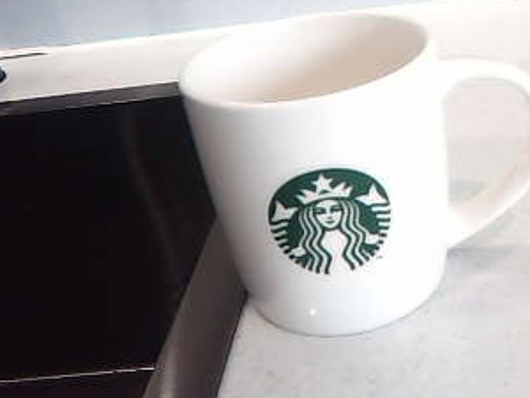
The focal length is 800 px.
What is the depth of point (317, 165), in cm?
24.4
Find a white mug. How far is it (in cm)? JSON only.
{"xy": [315, 112], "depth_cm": 23.5}
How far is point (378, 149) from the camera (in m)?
0.248
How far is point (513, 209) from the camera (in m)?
0.334
